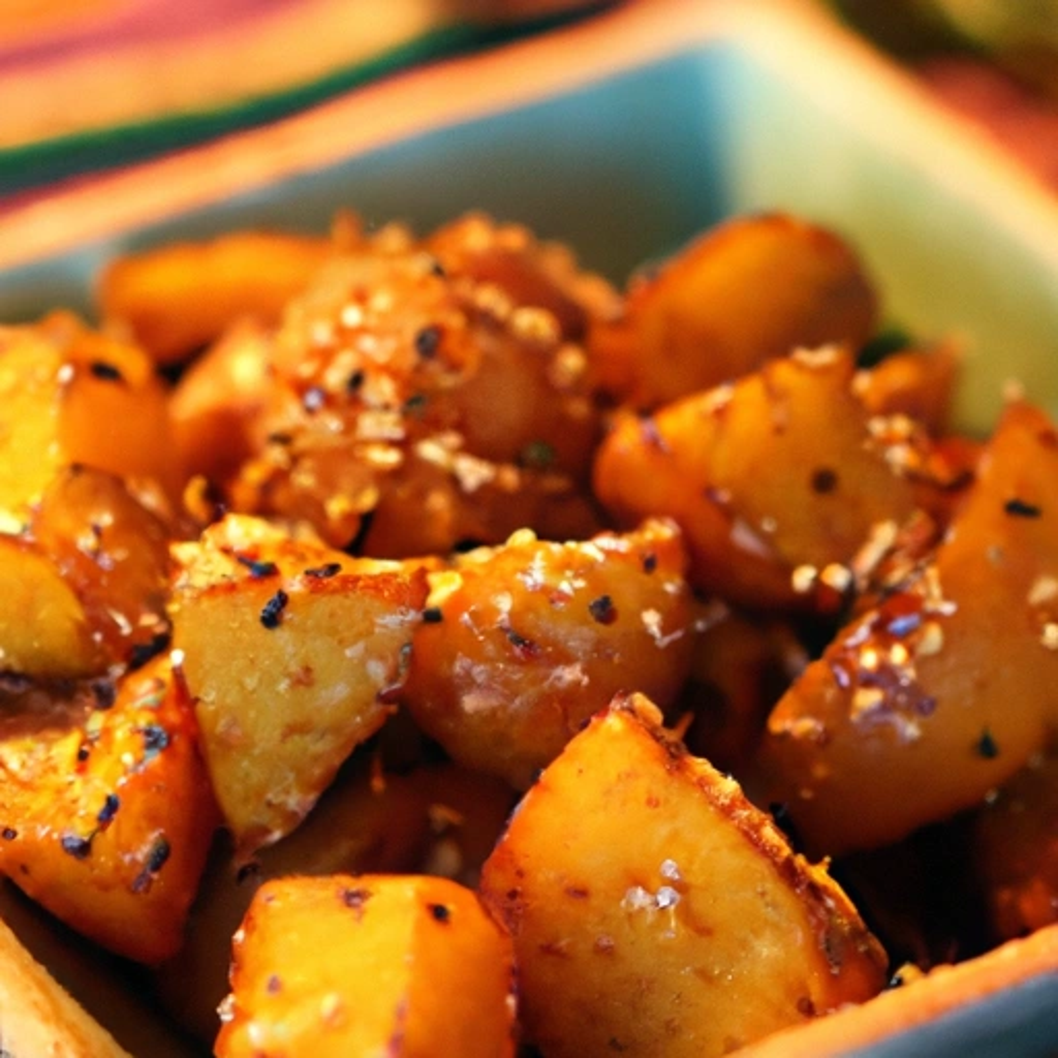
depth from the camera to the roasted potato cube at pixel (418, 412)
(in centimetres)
I'd estimate 20.7 centimetres.

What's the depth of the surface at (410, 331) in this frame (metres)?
Somewhere near 0.210 metres.

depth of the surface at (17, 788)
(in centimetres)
It's about 18.3 centimetres away.

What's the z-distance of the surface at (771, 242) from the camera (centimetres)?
22.9 centimetres or so.

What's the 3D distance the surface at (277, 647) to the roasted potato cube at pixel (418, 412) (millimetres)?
About 39 millimetres, straight-line.

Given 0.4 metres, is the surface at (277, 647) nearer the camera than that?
yes

